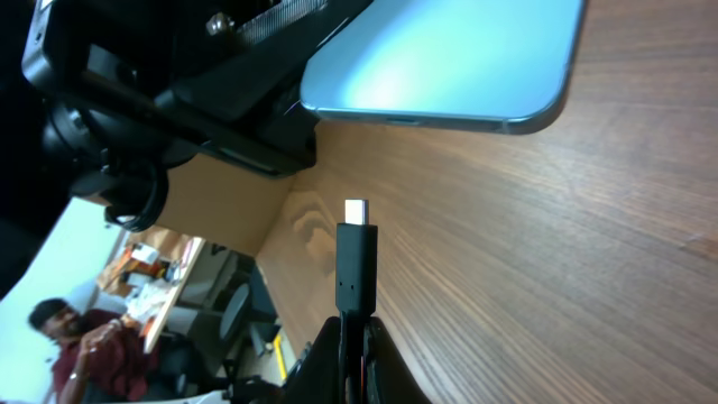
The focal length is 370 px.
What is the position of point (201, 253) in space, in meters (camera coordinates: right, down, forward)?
(-1.184, 0.401, 2.786)

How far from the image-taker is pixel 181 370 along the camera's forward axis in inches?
81.32

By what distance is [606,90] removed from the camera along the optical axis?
1.161ft

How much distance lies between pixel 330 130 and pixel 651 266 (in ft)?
2.163

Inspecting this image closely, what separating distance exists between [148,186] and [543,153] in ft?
1.210

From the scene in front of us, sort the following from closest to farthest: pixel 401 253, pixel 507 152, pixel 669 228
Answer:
pixel 669 228
pixel 507 152
pixel 401 253

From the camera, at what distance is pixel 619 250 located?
296 millimetres

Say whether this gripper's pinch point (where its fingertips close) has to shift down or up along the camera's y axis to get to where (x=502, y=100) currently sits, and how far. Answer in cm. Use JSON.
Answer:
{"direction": "up", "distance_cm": 5.6}

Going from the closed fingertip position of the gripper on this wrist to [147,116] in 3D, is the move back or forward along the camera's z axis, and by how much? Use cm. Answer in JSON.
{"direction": "forward", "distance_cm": 2.0}

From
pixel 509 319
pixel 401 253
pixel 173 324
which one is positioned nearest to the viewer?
pixel 509 319

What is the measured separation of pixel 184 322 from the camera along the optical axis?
8.907ft

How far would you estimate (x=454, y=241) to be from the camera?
434 millimetres

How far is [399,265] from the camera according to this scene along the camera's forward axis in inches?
19.55

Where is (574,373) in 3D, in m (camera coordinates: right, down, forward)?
(0.176, 0.139, 0.290)

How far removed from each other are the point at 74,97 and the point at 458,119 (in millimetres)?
103

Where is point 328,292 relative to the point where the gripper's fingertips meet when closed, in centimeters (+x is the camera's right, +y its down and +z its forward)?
(-4.6, 11.9, 51.7)

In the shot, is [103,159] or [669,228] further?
[669,228]

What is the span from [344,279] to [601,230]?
30.5 cm

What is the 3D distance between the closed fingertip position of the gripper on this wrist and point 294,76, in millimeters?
77

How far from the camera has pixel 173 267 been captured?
2.299 metres

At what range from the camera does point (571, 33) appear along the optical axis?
7.3cm

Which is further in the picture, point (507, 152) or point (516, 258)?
point (507, 152)

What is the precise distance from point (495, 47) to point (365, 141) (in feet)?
2.018

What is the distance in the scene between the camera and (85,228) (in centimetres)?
263.8

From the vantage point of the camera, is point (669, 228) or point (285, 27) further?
point (669, 228)

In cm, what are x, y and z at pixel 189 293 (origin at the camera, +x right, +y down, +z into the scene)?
(-129.5, 72.0, 281.6)

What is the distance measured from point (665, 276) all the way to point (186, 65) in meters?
0.336
